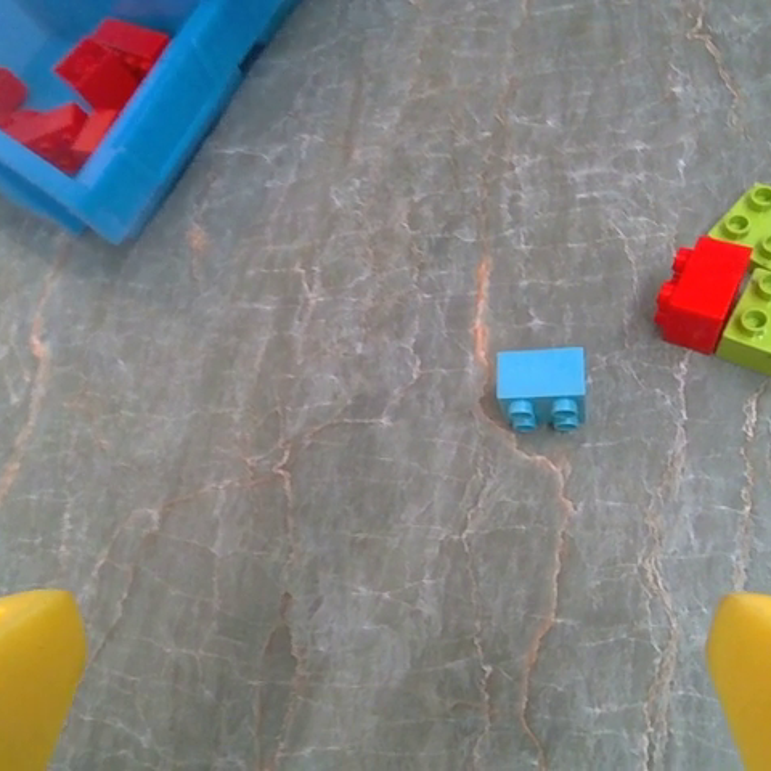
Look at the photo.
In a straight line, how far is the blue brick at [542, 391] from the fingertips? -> Around 15.3 centimeters to the blue brick at [542, 391].
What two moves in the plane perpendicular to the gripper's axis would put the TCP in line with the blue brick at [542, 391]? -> The gripper should go 5.4 centimeters right and 3.1 centimeters down.
